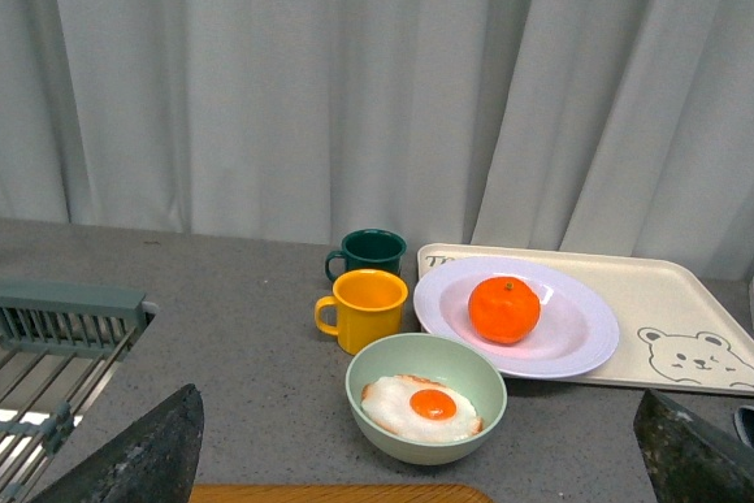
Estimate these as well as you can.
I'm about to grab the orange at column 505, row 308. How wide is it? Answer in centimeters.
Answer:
7.6 cm
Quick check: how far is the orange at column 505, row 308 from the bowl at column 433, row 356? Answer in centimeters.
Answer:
11.0 cm
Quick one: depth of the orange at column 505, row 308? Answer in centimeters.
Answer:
54.8 cm
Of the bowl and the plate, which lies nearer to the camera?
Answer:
the bowl
